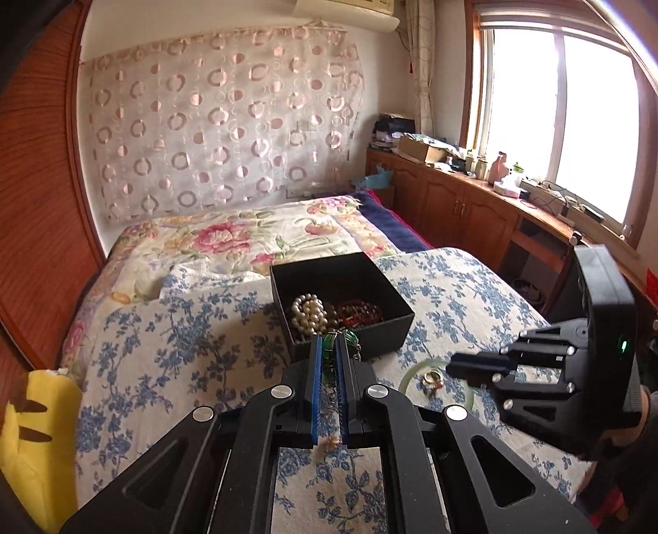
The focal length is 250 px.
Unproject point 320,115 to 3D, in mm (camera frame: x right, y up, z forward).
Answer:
(-69, 1340, 1750)

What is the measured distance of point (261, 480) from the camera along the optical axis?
1.71 inches

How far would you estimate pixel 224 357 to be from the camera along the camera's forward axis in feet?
0.847

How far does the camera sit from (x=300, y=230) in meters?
1.150

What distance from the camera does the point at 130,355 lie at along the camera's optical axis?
0.779ft

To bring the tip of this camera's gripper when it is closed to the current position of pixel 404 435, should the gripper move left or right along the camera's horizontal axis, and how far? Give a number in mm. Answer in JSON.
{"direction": "right", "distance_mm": 21}

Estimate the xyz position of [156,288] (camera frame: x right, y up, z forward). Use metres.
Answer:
(-0.605, -0.030, 0.742)

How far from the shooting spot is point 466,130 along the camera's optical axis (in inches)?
59.14

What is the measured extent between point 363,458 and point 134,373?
266mm

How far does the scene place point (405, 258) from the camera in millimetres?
439

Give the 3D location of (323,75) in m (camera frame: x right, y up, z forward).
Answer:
(-0.042, 1.638, 1.546)

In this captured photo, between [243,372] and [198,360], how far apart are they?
58mm

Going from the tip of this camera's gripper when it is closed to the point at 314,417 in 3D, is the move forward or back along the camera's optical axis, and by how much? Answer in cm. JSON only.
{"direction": "back", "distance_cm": 5.7}

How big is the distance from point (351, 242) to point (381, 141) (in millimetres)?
1442

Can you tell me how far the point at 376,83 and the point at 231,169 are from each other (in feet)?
4.867

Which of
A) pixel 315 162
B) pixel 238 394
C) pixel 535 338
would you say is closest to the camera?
pixel 535 338

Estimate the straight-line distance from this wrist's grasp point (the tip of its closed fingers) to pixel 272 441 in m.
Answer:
0.069

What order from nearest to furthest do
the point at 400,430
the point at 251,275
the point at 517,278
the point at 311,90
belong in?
the point at 400,430 → the point at 251,275 → the point at 517,278 → the point at 311,90

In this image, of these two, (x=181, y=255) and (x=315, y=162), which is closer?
(x=181, y=255)

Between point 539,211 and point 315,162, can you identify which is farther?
point 315,162

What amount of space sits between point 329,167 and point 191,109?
1261 millimetres

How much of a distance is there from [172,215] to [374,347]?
6.825ft

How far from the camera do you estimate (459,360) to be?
0.188 m

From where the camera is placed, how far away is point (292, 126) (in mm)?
1743

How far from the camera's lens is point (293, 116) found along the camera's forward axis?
1.698 meters

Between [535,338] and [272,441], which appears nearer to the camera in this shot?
[272,441]

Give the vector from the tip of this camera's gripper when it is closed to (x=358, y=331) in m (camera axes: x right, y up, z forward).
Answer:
(0.028, -0.013, 0.098)
